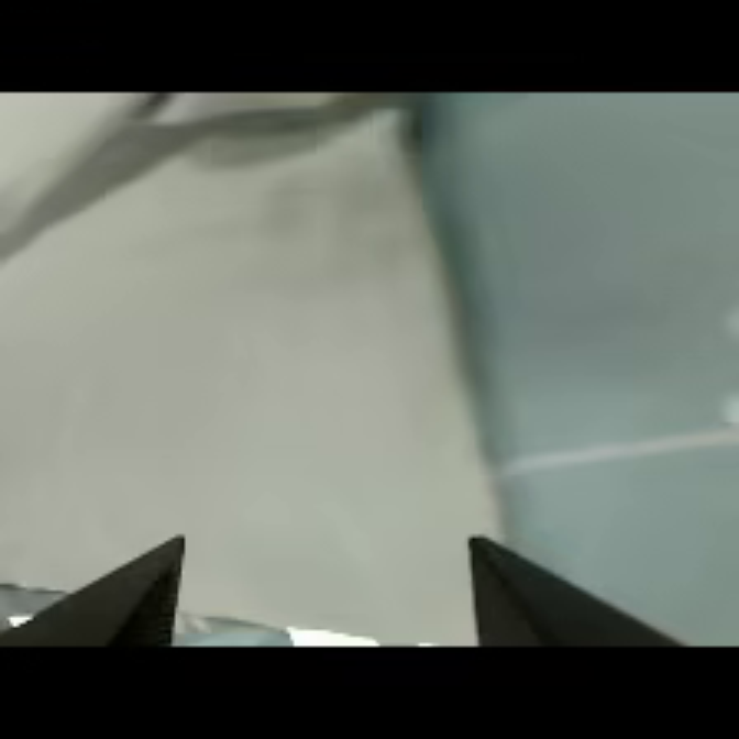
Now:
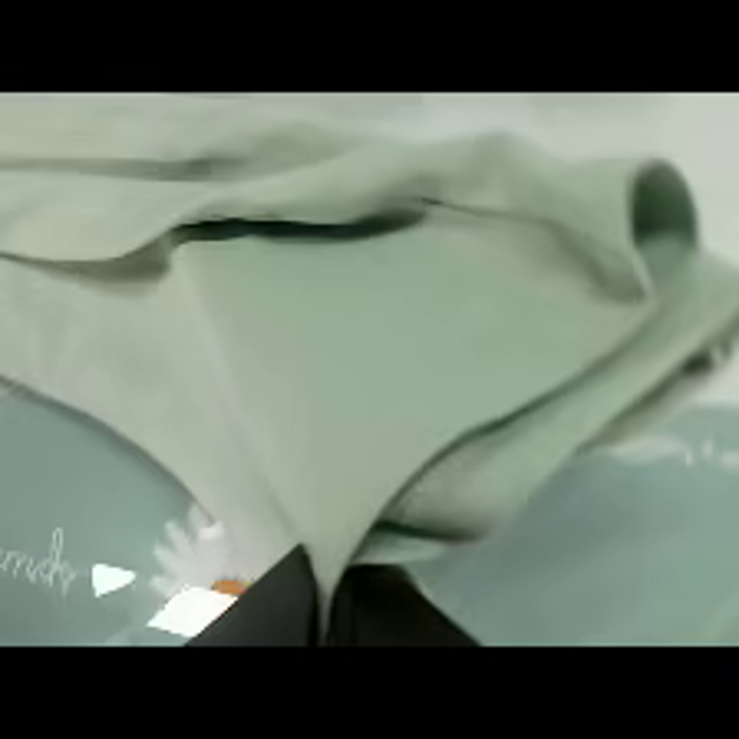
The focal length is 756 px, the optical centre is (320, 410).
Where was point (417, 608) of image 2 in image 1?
on the gripper
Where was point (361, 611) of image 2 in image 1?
on the gripper
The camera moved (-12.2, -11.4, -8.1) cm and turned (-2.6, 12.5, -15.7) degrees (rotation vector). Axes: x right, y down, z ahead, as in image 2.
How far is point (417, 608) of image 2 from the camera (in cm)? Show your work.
In image 1: it moves with the camera, so can't triangulate
Depth by eye ≈ 14.8 cm
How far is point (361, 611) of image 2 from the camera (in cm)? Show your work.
In image 1: it moves with the camera, so can't triangulate
Depth by eye ≈ 14.6 cm
